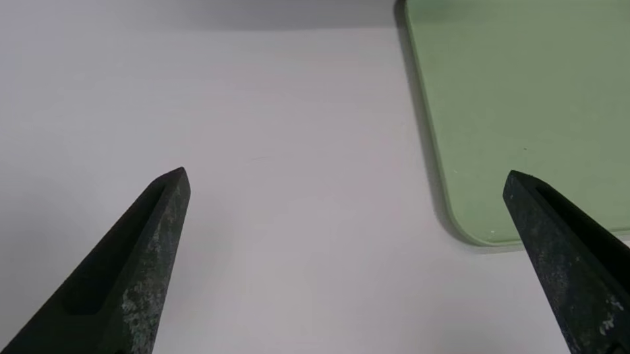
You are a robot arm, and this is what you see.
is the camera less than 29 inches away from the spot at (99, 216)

Yes.

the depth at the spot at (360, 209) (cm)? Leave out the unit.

34.2

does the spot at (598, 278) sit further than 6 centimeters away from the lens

Yes.

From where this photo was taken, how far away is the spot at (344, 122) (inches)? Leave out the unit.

14.6

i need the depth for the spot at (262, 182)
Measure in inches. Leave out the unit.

13.5

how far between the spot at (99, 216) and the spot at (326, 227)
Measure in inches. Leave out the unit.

6.8

